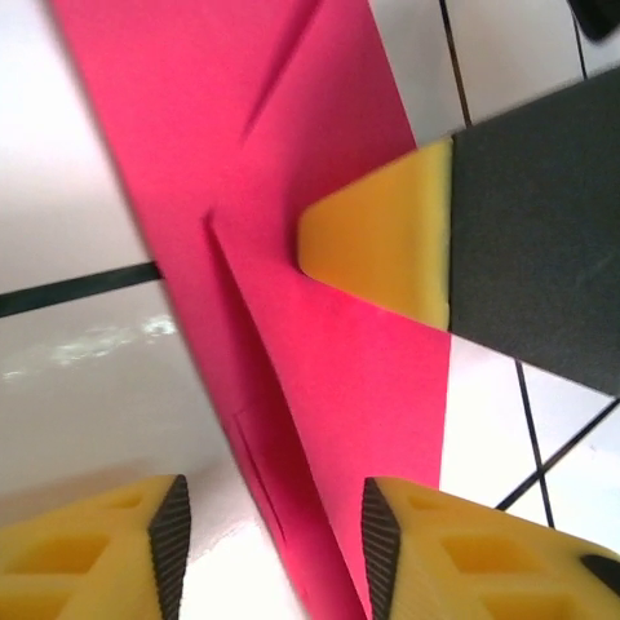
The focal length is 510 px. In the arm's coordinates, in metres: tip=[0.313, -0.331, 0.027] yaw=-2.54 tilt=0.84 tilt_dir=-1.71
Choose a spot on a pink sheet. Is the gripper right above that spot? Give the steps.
Pink sheet: at (240, 109)
Going straight down, the gripper lands at: (224, 482)
Error right in the picture ≈ 0.002 m
Error up in the picture ≈ 0.082 m
Picture right, in the arm's axes = (cos(yaw), sin(yaw)) = (cos(-2.54), sin(-2.54)) = (-0.824, -0.566)
Picture up, in the arm's axes = (-sin(yaw), cos(yaw)) = (0.566, -0.824)
Move = error right × picture right + error up × picture up = 0.002 × (-0.824, -0.566) + 0.082 × (0.566, -0.824) = (0.045, -0.069) m
Target = tip + move = (0.313, -0.331) + (0.045, -0.069) = (0.358, -0.400) m
Length of the move = √(0.045² + (-0.069)²) = 0.082 m
Lined up (within 0.02 m)? 0.082 ≥ 0.02, so no
